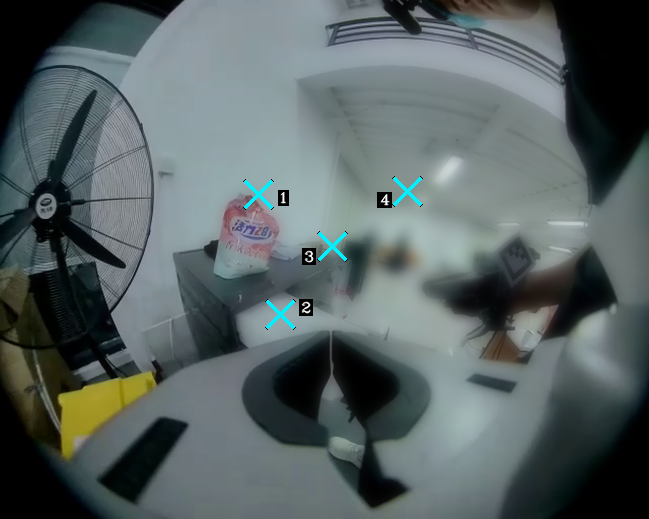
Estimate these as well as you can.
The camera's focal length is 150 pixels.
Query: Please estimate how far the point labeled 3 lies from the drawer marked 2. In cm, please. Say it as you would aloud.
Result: Two hundred ninety-five centimetres.
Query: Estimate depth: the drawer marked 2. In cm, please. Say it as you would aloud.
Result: Thirty-five centimetres.
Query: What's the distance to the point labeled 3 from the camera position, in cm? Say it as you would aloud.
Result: Three hundred twenty-seven centimetres.
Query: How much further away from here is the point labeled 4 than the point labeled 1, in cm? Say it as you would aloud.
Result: Three hundred sixty-two centimetres.
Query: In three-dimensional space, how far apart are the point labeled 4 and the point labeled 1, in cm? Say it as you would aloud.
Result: Five hundred twenty-six centimetres.
